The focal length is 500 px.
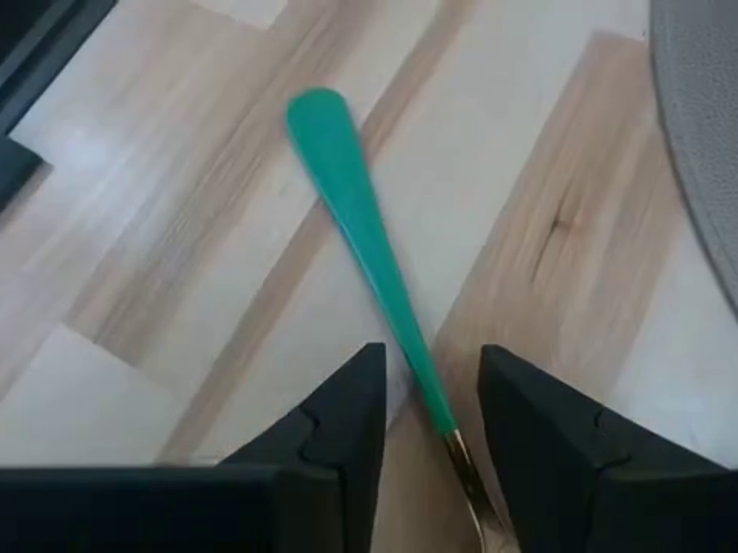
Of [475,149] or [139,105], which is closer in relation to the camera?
[475,149]

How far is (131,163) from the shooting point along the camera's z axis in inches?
5.52

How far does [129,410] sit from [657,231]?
0.13 meters

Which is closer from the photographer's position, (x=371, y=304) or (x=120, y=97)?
(x=371, y=304)

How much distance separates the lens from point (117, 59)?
0.15 metres

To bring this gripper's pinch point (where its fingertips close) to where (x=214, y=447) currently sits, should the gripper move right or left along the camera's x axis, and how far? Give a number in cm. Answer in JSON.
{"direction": "left", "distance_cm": 4.9}

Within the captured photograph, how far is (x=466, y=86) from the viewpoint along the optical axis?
0.13 m

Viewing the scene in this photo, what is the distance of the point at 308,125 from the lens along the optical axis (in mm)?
130

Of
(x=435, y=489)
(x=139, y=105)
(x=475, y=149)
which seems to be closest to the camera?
(x=435, y=489)

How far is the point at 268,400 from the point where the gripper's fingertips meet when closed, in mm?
38

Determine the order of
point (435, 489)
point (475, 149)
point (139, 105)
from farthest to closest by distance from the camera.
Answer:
point (139, 105) → point (475, 149) → point (435, 489)

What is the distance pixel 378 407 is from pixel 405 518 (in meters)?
0.03

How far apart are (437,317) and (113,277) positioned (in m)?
0.08

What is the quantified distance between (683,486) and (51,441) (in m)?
0.13

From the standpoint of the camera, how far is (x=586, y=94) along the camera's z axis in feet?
0.41

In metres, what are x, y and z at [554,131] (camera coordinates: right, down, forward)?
(0.046, -0.036, 0.122)

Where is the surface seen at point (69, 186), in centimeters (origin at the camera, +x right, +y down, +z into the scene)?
(-8.3, -2.5, 14.1)

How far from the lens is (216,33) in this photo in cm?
15.0

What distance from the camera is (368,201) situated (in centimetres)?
12.1

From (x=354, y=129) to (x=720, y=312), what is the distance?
0.309 ft

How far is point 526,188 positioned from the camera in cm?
11.9

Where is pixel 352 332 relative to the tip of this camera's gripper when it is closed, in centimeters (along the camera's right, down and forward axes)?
(-1.8, -0.6, 0.6)

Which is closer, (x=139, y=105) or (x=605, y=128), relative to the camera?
(x=605, y=128)

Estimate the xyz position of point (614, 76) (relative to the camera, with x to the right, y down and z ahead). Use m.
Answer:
(0.063, -0.051, 0.125)

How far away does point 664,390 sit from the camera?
0.10 metres

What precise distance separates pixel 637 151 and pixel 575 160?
15 millimetres

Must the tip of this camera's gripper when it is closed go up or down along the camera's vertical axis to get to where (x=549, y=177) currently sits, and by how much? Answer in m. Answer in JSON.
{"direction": "up", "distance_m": 0.043}
